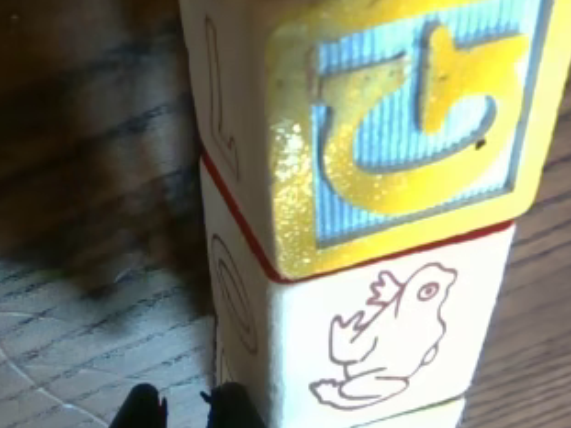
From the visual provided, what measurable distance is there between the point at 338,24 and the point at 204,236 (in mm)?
53

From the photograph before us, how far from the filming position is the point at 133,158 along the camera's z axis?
0.082 m

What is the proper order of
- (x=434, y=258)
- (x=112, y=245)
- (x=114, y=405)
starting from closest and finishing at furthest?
(x=434, y=258) < (x=112, y=245) < (x=114, y=405)

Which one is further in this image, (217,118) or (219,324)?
(219,324)

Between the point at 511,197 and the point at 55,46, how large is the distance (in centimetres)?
5.4

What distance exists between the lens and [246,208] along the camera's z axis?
0.064 m

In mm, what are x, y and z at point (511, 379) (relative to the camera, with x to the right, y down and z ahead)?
(53, 40, 155)

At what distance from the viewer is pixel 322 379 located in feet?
0.243

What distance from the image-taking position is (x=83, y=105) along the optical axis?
74 millimetres

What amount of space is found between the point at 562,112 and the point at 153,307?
75 mm

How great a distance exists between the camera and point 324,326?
68 millimetres

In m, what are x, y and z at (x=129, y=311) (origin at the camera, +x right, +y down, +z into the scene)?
(-0.026, 0.016, 0.098)

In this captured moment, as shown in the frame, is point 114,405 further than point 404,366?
Yes

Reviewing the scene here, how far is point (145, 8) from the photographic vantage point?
2.77 inches

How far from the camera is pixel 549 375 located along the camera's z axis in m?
0.161

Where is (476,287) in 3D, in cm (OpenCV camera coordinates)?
(2.1, 0.8, 7.4)

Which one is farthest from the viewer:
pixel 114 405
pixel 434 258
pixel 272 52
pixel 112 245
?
pixel 114 405

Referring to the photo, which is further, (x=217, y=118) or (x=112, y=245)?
(x=112, y=245)

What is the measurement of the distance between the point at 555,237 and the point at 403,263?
7.2 centimetres

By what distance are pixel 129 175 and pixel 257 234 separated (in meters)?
0.029

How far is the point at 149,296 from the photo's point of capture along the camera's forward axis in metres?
0.098

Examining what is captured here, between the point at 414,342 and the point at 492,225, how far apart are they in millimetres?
17

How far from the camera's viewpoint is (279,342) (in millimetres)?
68
